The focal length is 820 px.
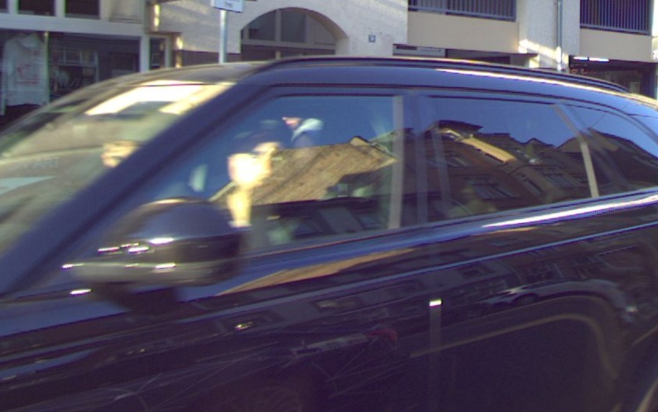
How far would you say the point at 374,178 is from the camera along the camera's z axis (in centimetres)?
401

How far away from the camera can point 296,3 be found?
10.8 metres

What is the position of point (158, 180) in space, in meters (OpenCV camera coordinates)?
(-0.57, -0.09, 2.84)

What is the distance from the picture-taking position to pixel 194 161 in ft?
11.3

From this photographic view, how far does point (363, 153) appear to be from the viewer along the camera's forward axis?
394 cm

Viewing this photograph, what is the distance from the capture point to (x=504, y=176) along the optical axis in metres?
3.22

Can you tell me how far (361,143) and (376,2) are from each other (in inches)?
316

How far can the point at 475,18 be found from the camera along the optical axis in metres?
12.9

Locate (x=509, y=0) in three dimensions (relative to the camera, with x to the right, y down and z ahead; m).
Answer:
(3.24, -3.53, 14.25)

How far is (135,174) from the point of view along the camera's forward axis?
293 centimetres

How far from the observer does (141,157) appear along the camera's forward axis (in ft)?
9.46

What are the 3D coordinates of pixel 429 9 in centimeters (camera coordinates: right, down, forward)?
(154, -288, 1227)

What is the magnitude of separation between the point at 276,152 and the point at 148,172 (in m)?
0.76

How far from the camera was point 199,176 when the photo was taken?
345cm
